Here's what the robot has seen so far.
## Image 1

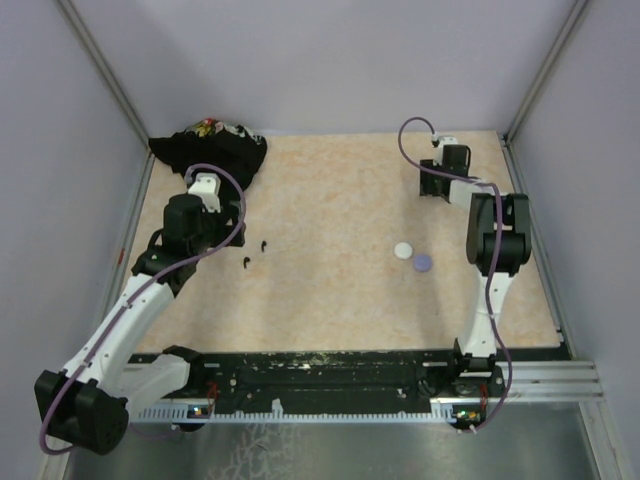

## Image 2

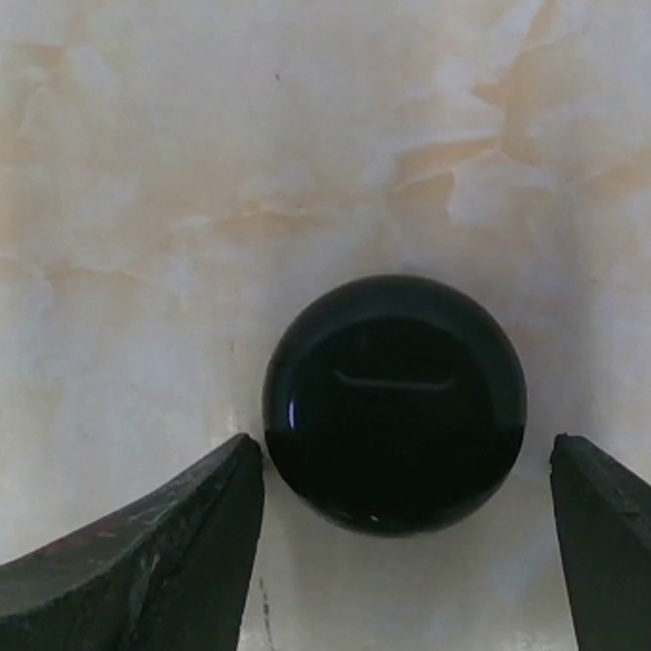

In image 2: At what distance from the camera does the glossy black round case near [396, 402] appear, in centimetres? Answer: 13.2
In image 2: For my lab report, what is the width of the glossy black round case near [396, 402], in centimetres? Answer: 4.8
